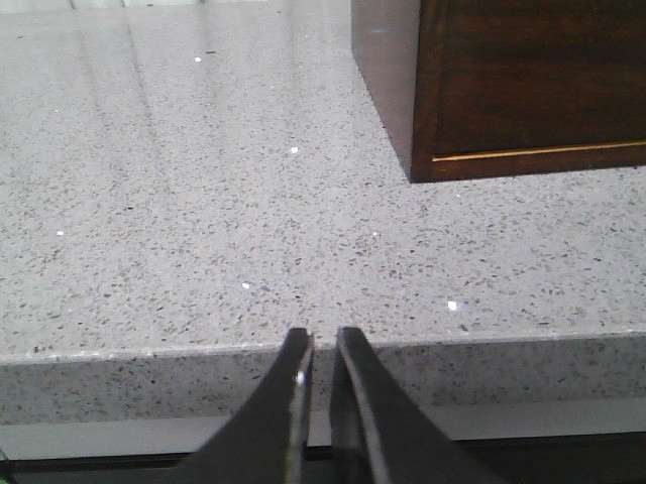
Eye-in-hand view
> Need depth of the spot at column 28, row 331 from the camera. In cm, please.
20.5 cm
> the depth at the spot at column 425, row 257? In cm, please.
22.6 cm
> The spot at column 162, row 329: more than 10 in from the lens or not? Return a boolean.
false
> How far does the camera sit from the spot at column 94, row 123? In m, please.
0.386 m
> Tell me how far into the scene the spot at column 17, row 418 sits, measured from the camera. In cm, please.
21.1 cm
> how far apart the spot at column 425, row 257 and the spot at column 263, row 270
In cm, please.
7.4 cm
